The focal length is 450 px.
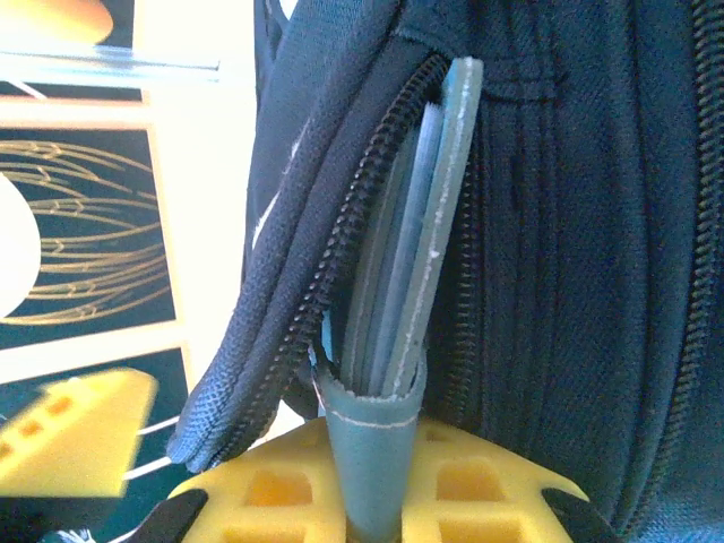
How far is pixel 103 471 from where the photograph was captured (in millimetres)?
186

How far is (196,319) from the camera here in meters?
0.710

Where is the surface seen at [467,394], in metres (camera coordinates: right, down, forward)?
(0.021, 0.023, 0.088)

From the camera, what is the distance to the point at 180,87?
72.2cm

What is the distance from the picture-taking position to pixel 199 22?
616mm

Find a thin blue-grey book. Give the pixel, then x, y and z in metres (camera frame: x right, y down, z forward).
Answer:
[436,226], at (0.011, -0.007, 0.065)

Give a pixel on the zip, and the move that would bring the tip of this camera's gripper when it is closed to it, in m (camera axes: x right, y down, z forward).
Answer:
(373, 192), offset (0.000, -0.047, -0.026)

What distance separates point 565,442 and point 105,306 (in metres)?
0.705

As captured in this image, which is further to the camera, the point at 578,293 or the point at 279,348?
the point at 578,293

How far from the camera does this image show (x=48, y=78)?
2.074ft

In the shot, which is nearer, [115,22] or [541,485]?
[541,485]

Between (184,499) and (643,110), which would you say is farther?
(643,110)

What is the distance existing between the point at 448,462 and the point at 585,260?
0.161 ft

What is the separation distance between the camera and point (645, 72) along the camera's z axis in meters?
0.085

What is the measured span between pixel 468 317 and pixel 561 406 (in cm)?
2.9

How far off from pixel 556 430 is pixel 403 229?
58mm

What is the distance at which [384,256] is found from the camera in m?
0.068

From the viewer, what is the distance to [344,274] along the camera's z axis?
0.227ft

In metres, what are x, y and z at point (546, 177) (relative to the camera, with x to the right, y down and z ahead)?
(0.036, -0.020, 0.087)
